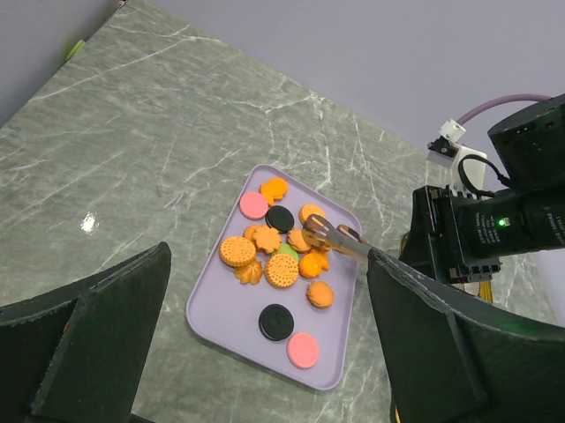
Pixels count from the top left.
So, the pink cookie at column 253, row 206 or the lilac rectangular plastic tray at column 224, row 307, which would you say is closer to the gripper's fingertips? Answer in JSON.
Answer: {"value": "lilac rectangular plastic tray"}
In the camera's frame, what displacement brings the pink cookie at column 253, row 206 to where the black cookie at column 275, row 319 is? Give left/right, up/down and forward/back. Report lengths in inches. Round it. Positive means right and up and forward. Answer in JSON.
Answer: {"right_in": 1, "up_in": -6, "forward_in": -3}
